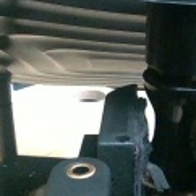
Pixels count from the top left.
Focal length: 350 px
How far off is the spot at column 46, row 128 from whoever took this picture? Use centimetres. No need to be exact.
Roughly 44 cm.

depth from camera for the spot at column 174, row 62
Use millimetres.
Roughly 83 mm.

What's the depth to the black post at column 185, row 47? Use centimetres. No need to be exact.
Roughly 8 cm.

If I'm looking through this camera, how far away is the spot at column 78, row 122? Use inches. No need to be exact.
Roughly 18 in.

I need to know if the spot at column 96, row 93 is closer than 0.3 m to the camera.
Nope.

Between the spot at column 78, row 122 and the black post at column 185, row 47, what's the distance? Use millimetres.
Roughly 386 mm.

